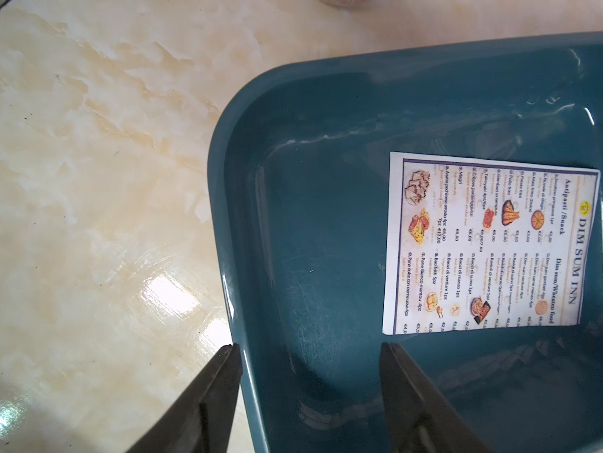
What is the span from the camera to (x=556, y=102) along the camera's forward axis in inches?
7.82

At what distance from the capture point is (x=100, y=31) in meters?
0.164

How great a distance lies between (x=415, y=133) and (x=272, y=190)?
4.55 inches

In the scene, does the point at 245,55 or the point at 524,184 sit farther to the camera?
the point at 524,184

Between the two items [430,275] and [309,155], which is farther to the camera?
[430,275]

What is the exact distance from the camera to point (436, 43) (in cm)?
19.3

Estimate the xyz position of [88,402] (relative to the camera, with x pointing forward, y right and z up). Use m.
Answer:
(0.184, -0.148, -0.114)

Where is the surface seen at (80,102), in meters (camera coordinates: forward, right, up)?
(0.167, -0.145, 0.076)

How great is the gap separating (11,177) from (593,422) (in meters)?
0.406

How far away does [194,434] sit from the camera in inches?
2.59

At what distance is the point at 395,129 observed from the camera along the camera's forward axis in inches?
7.27

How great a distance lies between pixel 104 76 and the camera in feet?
0.549

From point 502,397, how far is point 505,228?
0.398 feet

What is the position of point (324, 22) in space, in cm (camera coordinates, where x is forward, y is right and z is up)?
(18.1, 1.7, 14.1)

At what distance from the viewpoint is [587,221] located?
0.217m

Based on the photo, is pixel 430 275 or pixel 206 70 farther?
pixel 430 275

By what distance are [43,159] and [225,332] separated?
0.533ft

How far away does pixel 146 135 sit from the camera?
0.174 meters

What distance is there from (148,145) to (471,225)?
0.250 m

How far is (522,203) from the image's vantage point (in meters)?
0.206

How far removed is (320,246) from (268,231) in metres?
0.040
